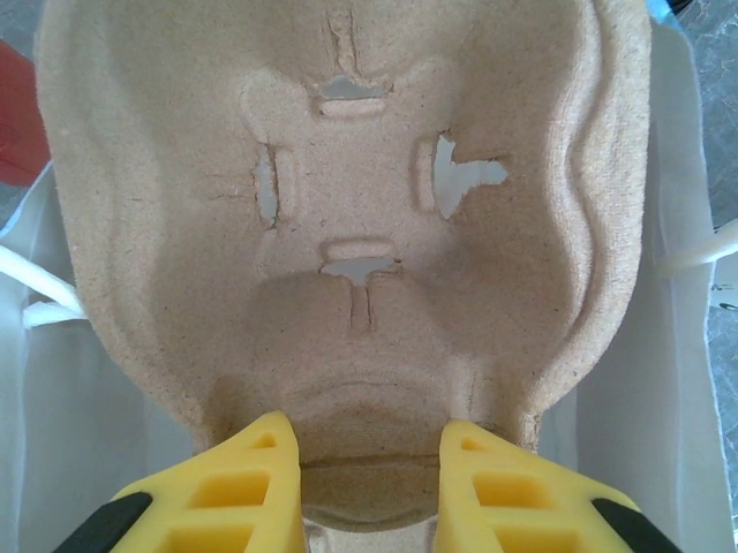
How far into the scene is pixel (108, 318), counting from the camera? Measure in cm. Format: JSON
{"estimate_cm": 9.0}

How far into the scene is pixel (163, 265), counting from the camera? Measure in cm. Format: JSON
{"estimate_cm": 9.9}

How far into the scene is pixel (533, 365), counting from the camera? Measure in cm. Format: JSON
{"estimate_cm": 8.8}

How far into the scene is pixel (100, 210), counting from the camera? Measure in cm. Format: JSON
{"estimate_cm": 8.8}

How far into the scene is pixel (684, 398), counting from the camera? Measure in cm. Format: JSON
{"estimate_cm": 33.9}

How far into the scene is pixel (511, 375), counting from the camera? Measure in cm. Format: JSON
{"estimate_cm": 9.2}

